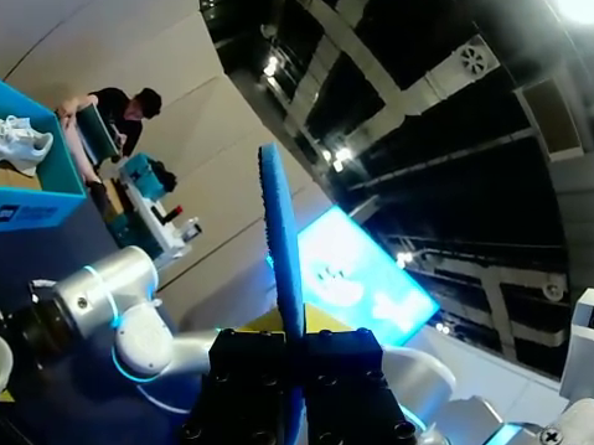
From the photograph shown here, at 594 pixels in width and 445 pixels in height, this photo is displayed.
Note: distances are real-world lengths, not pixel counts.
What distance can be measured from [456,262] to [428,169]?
236.2 centimetres

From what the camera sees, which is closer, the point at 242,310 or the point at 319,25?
the point at 242,310

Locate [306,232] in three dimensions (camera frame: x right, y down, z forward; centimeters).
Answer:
(7.1, 7.1, 187.7)

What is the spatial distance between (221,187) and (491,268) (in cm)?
541.1

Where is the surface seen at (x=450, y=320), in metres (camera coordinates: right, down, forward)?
(4.384, 2.901, 6.256)

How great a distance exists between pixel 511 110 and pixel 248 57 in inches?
242.57

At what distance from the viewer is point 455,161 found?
12.812 ft

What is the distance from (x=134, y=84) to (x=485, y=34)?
4.160m

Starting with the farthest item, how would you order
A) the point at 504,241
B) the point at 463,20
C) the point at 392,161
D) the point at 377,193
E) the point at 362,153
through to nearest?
the point at 377,193, the point at 362,153, the point at 392,161, the point at 504,241, the point at 463,20

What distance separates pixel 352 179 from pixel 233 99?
14.834 feet

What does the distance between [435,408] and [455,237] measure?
221.44 inches

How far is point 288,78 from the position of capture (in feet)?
18.959

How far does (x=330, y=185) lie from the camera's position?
22.733ft

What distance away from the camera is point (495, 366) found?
71.36 inches

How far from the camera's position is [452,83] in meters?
3.047

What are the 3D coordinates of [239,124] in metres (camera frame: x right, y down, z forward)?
(-0.546, -0.925, 2.335)

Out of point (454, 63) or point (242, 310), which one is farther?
point (454, 63)

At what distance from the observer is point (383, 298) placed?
1.494 meters

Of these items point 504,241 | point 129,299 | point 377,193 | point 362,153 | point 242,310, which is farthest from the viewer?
point 377,193

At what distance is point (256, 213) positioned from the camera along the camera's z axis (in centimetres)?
220.5

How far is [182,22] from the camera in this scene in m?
1.660

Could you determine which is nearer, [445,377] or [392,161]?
[445,377]

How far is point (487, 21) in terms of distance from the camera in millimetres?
1905
